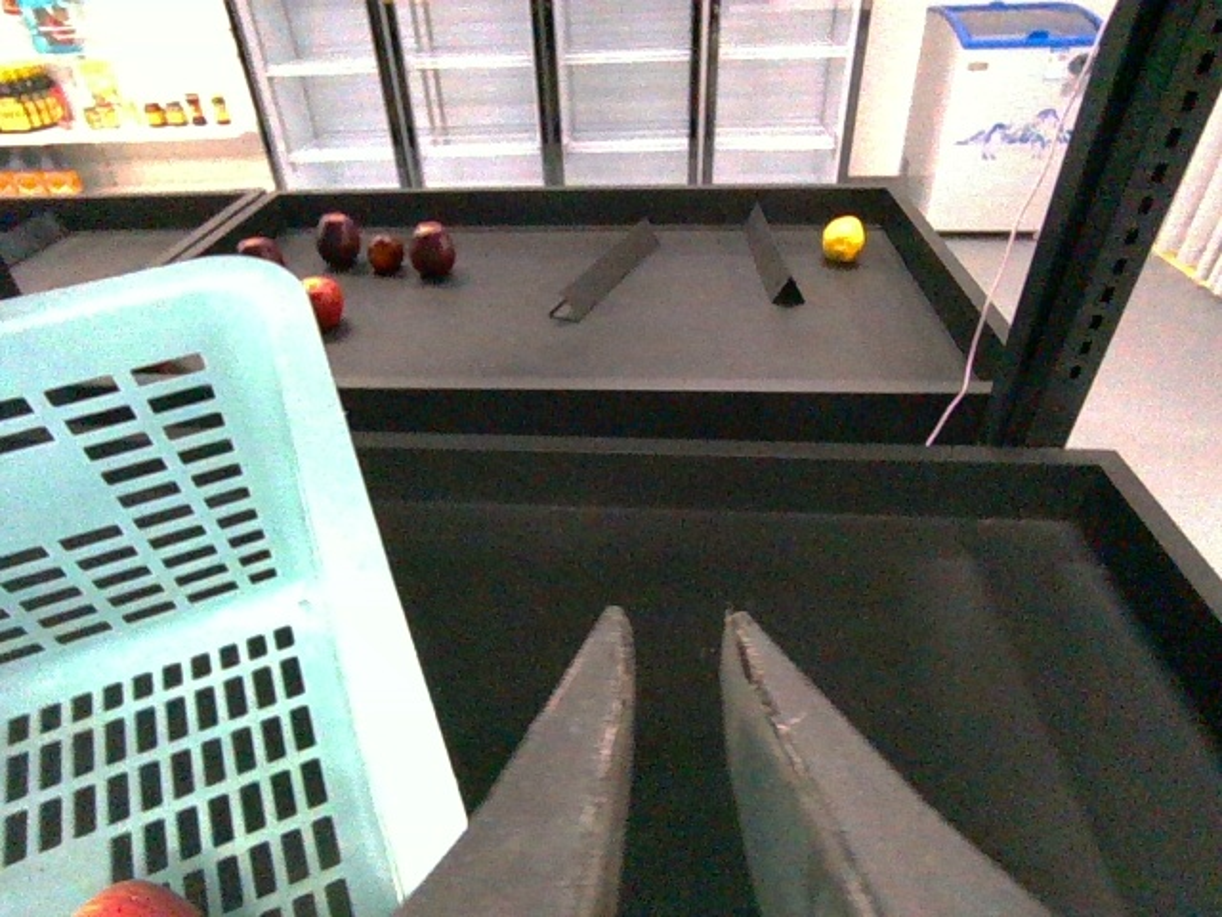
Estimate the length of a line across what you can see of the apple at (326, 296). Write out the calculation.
Real size ≈ 7.4 cm
Edge pixels: (319, 277), (337, 326)
Size in pixels = sqrt((337 - 319)^2 + (326 - 277)^2) = 52 px
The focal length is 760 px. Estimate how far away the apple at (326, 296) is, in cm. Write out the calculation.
Distance from the camera = focal length * real size / size in pixels = 760 * 7.4 / 52 = 108.2 cm
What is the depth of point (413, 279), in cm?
124.9
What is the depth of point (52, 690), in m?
0.358
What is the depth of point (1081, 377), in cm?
70.6
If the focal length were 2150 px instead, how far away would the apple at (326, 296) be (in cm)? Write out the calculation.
Distance from the camera = focal length * real size / size in pixels = 2150 * 7.4 / 52 = 306.0 cm
